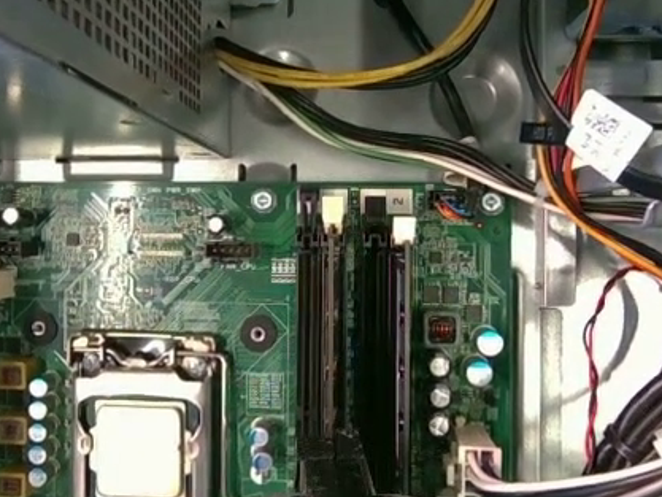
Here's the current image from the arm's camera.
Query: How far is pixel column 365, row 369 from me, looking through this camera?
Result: 198mm
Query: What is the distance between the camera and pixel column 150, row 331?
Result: 205mm
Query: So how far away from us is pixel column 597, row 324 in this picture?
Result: 216mm
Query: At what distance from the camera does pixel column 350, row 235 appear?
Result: 199mm
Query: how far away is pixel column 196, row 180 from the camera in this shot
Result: 210mm
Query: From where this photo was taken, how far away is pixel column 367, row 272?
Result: 197mm
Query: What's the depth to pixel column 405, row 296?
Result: 194mm
